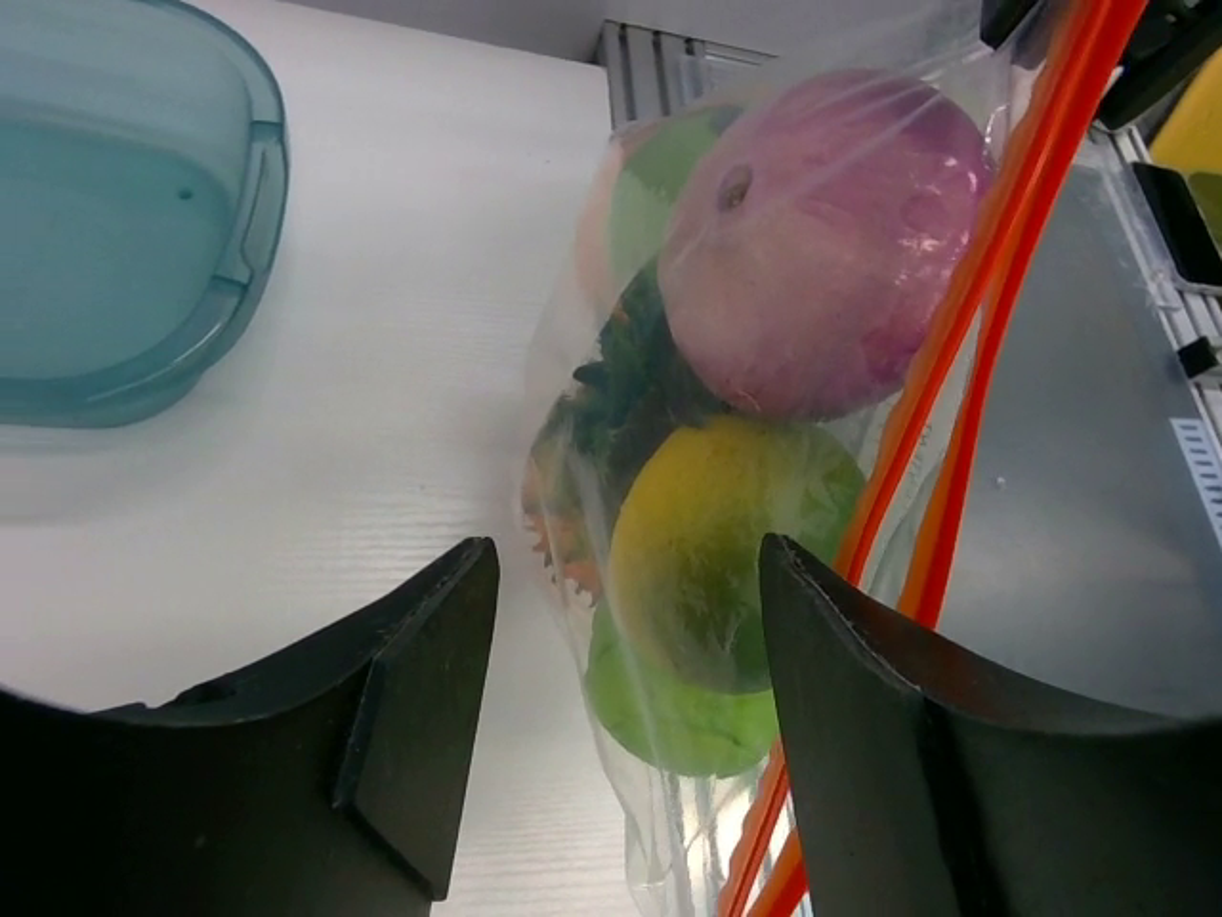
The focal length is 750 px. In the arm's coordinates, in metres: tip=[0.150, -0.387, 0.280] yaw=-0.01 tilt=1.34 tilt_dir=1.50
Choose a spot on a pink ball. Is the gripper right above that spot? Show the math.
Pink ball: pixel (821, 228)
Where the gripper would land: (497, 722)
Gap right in the image ≈ 0.030 m
Gap up in the image ≈ 0.057 m
Image right, in the arm's axes = (cos(yaw), sin(yaw)) = (cos(-0.01), sin(-0.01)) = (1.000, -0.010)
Image up, in the arm's axes = (-sin(yaw), cos(yaw)) = (0.010, 1.000)
Move = gap right · image right + gap up · image up = 0.030 · (1.000, -0.010) + 0.057 · (0.010, 1.000) = (0.031, 0.057) m
Target = tip + move = (0.150, -0.387) + (0.031, 0.057) = (0.181, -0.330) m
Distance to move = √(0.031² + 0.057²) = 0.065 m
Lined up (within 0.02 m)? 0.065 ≥ 0.02, so no
